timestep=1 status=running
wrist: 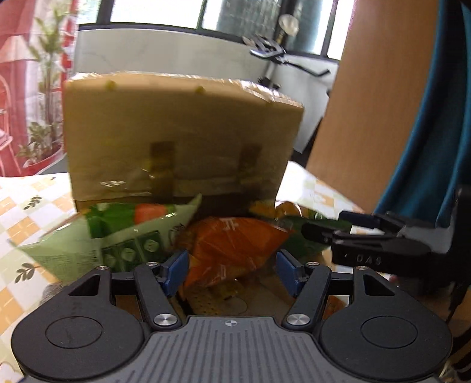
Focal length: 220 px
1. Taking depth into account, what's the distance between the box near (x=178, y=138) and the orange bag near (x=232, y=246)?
My estimate is 12.5 cm.
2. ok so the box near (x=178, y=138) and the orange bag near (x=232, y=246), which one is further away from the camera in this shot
The box is further.
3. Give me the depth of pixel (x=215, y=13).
144.8 cm, roughly.
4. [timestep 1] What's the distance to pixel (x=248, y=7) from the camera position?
Looks like 152.7 cm.
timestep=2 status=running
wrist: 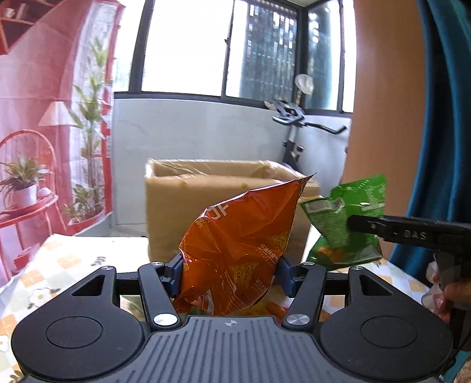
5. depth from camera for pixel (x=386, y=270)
Close to 47.5 cm.
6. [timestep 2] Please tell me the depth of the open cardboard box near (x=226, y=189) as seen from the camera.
Maybe 33.0 cm.
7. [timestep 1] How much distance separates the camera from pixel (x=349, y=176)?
Close to 60.6 cm.
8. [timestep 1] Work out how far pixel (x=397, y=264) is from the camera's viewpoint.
12.5 cm or so.
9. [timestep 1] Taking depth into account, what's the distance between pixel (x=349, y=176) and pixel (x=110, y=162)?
Around 61.4 cm, point to point.
